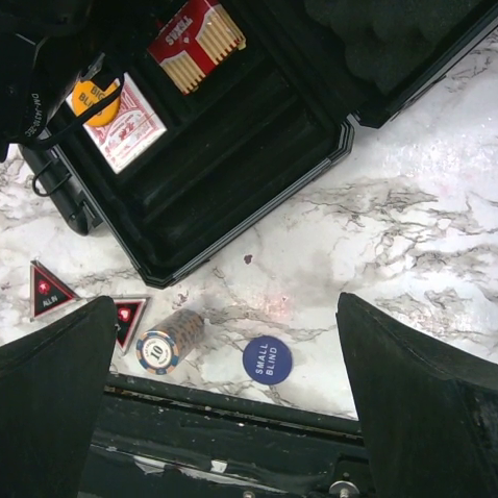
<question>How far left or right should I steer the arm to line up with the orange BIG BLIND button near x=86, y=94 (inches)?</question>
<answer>5.4 inches left.</answer>
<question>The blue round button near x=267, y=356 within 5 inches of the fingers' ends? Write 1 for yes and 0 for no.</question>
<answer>0</answer>
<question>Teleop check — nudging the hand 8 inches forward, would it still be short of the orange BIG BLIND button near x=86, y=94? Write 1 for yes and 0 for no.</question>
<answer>1</answer>
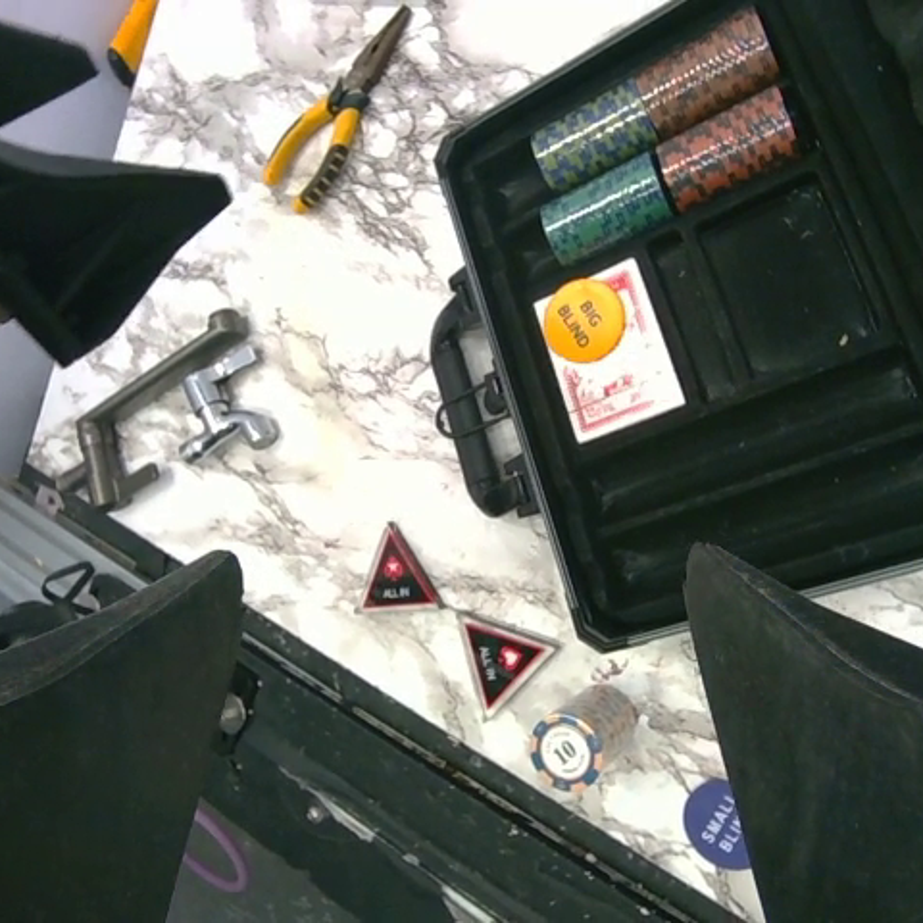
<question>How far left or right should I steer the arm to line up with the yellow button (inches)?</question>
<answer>2.4 inches right.</answer>
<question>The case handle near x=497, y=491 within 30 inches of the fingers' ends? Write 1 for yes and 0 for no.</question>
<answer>1</answer>
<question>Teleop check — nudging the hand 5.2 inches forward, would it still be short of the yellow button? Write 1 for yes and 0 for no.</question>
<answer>1</answer>
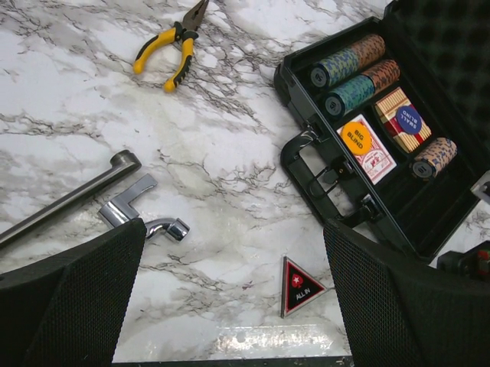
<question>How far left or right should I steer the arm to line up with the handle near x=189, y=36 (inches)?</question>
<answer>2.7 inches left.</answer>
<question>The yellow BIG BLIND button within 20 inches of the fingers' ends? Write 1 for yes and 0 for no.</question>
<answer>1</answer>
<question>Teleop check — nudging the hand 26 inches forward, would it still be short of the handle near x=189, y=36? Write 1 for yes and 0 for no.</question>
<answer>0</answer>
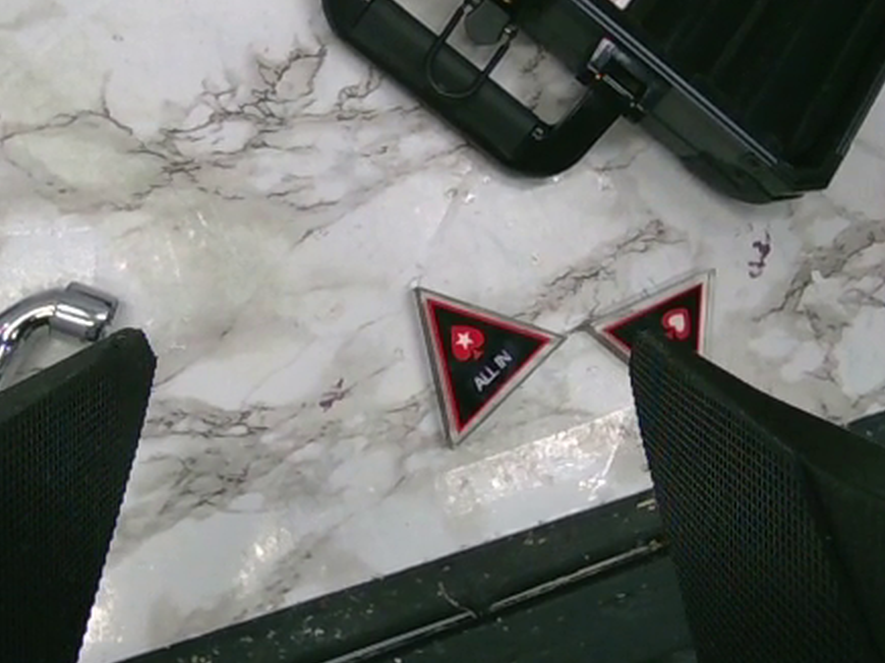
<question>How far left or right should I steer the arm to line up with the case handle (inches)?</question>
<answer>0.9 inches right.</answer>
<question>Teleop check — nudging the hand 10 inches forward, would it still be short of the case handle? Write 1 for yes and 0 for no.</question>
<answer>0</answer>
